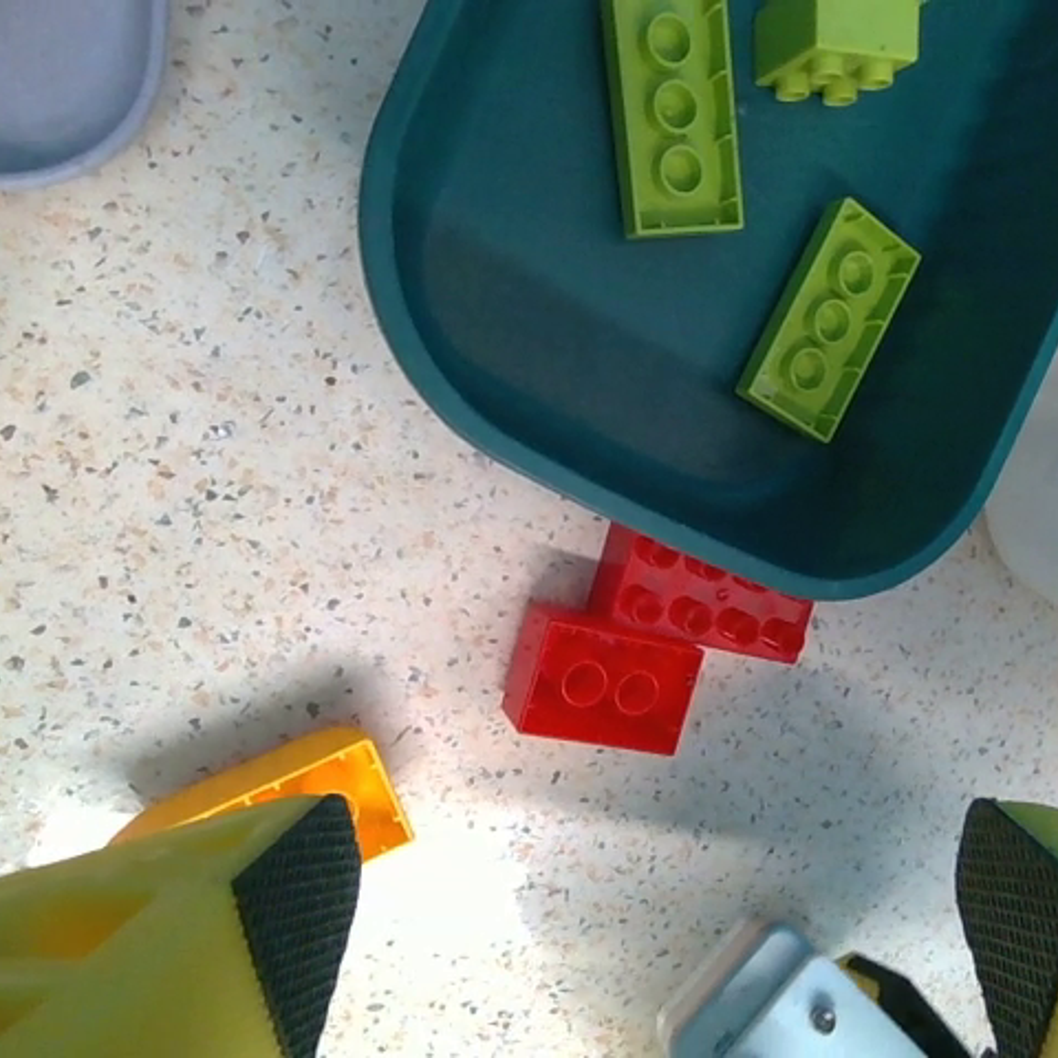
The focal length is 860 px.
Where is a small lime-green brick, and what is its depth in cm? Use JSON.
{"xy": [838, 49], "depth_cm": 21.6}
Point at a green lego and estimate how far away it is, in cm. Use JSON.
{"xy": [810, 362], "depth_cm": 25.4}
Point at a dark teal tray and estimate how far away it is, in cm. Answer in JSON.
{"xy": [580, 351], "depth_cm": 23.4}
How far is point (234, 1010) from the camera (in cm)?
6.7
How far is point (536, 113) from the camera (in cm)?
22.0
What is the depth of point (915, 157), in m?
0.266
